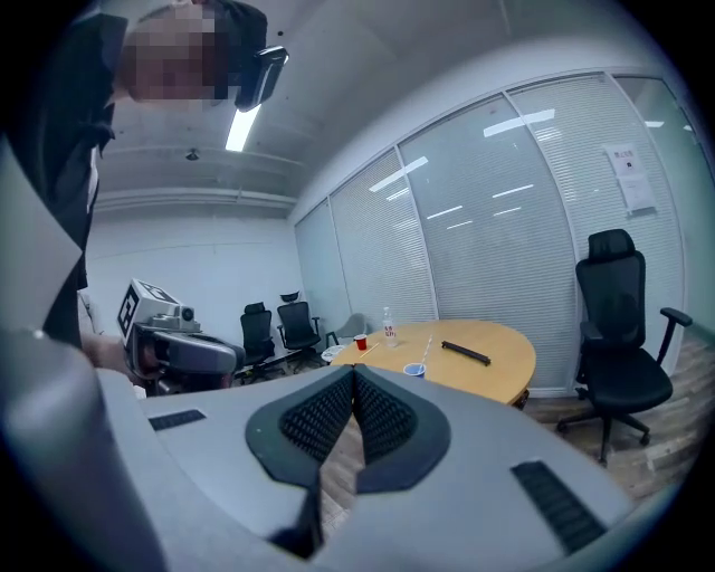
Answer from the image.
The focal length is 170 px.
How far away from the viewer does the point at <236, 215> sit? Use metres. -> It's roughly 2.40 m from the lens.
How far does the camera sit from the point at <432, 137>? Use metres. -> Estimated at 1.13 m.
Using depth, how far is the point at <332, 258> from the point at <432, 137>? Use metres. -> Looks like 1.78 m.
